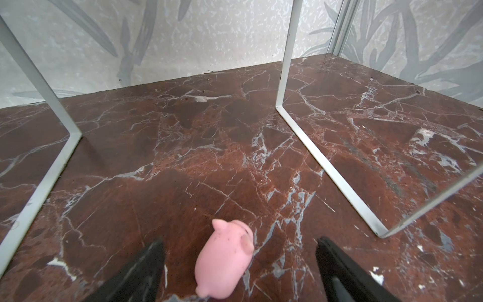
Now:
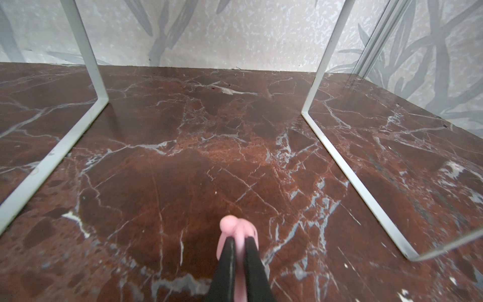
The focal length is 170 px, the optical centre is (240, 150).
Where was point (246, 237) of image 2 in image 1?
moved
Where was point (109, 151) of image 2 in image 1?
[87, 188]
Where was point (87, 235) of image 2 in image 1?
[74, 278]
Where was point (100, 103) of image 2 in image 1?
[73, 139]
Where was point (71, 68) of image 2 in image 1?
[39, 106]
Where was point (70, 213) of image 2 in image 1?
[55, 259]
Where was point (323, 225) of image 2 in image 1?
[299, 220]
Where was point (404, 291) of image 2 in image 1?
[375, 268]
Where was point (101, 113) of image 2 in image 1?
[75, 150]
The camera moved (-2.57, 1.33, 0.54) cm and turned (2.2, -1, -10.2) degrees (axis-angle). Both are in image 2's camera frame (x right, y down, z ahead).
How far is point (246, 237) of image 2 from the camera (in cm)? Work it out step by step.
Same point in image 1: it moved, so can't triangulate
Estimated depth ≈ 9.1 cm
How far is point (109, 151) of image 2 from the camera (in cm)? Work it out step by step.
Same point in image 1: (87, 188)
Lens distortion: small
With the camera's turn undone = (87, 188) rotated by (-2.2, 1, 10.2) degrees = (87, 167)
Parallax in x = 87 − 109 = -22 px
Pixels from centre = 87 − 240 = -153 px
Depth = (focal length × move right − pixels from centre × move ahead) ÷ parallax = (170 × (-2.57) − (-153) × 0.54) ÷ (-22) = (-436.9 − (-82.62)) ÷ (-22) = -354.28 ÷ (-22) = 16.1 cm
